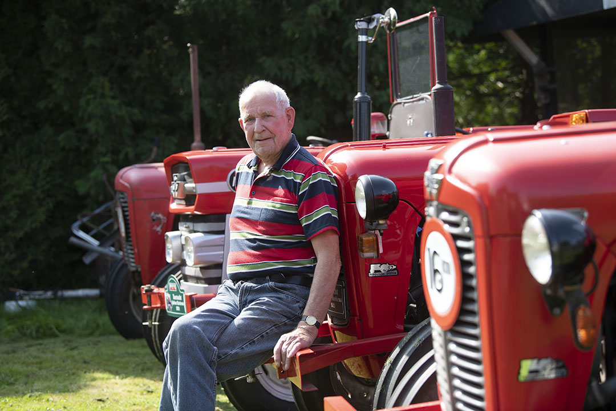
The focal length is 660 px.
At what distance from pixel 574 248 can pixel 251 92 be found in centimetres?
180

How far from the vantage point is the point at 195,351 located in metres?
2.43

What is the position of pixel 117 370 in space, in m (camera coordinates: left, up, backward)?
(1.46, -1.26, -5.01)

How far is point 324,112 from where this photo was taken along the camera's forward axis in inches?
328

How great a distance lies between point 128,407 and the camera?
13.1 ft

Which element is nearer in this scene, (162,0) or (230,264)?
(230,264)

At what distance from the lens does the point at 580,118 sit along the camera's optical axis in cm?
384

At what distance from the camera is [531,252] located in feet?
4.67

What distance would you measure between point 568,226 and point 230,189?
2841mm

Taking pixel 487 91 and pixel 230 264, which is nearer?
pixel 230 264

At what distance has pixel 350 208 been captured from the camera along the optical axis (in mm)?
2752

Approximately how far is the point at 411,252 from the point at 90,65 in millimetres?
6303

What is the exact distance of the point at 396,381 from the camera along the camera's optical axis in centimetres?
226

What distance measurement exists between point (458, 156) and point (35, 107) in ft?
25.0

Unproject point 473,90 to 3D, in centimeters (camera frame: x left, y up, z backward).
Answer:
(-300, 208, -1186)

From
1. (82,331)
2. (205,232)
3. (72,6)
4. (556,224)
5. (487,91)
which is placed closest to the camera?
(556,224)

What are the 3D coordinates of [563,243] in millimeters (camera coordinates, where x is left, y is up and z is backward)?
(-530, -79, -1357)

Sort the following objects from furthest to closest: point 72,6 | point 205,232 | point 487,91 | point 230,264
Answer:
point 487,91 > point 72,6 > point 205,232 > point 230,264

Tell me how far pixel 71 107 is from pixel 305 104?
289 cm

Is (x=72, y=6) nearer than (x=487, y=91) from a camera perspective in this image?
Yes

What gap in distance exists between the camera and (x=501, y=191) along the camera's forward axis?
1498 mm

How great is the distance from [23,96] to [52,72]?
1.53ft

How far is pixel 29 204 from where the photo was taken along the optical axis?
7703 millimetres
